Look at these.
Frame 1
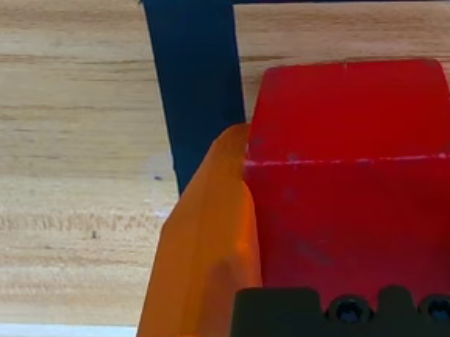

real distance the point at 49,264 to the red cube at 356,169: 0.115 metres.
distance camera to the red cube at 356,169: 0.111 metres.
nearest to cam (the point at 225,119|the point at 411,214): The point at 411,214.
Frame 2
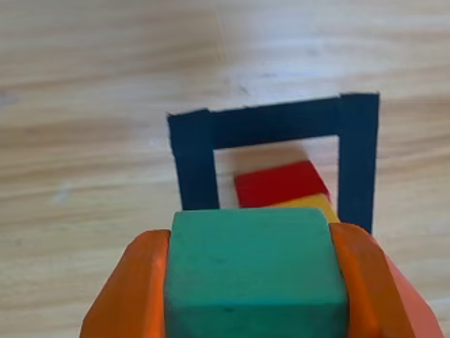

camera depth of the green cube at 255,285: 0.122 metres.
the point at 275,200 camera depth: 0.242 metres.
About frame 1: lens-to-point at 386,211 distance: 0.116 metres.
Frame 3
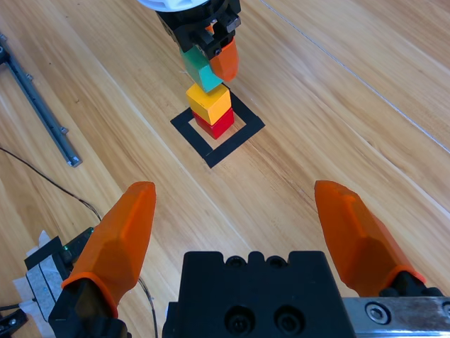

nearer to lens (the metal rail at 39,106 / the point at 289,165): The point at 289,165.
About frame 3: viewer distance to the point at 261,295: 0.072 metres.
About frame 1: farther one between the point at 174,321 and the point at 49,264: The point at 49,264.
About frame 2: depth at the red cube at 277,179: 0.259 metres.
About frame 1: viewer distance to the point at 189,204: 0.118 metres.
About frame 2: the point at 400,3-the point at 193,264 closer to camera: The point at 193,264.
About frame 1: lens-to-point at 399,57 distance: 0.134 metres.
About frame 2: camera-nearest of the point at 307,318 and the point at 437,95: The point at 307,318.
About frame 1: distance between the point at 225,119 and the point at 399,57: 0.045 metres.
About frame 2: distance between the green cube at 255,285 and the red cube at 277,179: 0.140 metres.
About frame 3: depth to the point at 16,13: 0.536 metres.
